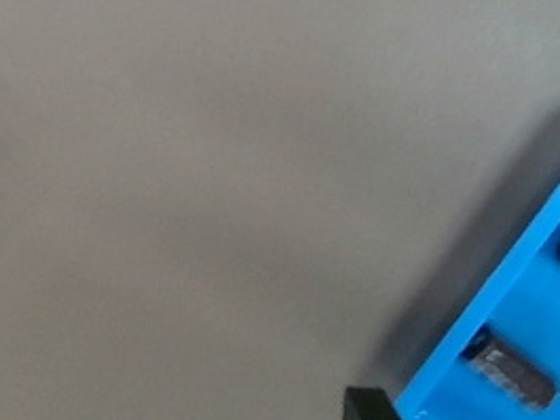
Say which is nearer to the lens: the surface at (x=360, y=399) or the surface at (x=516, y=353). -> The surface at (x=360, y=399).
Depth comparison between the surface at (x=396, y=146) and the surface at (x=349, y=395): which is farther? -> The surface at (x=396, y=146).
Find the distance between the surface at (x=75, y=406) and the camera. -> 54.2 centimeters.
